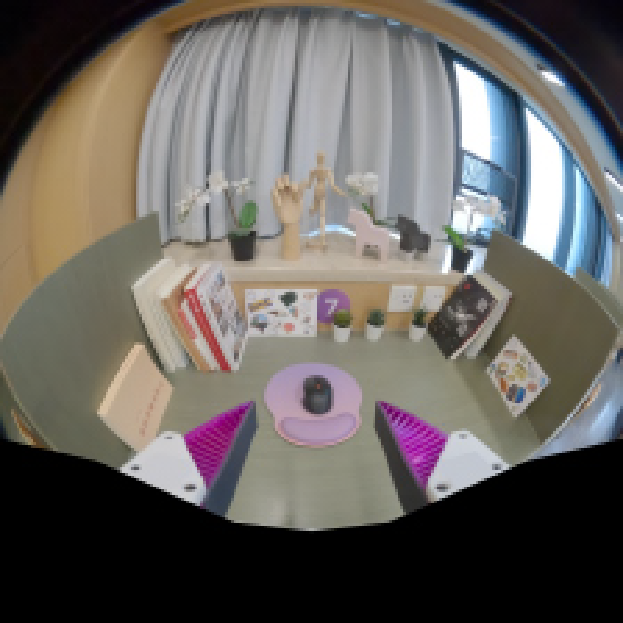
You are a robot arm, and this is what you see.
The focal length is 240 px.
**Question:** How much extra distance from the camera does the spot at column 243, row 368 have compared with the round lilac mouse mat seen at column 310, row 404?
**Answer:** 0.123 m.

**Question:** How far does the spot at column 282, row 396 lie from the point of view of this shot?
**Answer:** 0.551 m.

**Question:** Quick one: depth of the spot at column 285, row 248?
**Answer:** 0.698 m.

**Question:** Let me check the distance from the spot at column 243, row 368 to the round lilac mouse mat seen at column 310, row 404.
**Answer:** 0.224 m.

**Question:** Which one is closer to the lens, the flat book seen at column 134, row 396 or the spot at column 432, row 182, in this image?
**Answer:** The flat book seen at column 134, row 396.

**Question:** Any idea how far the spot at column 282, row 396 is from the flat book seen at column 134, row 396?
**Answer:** 0.348 m.

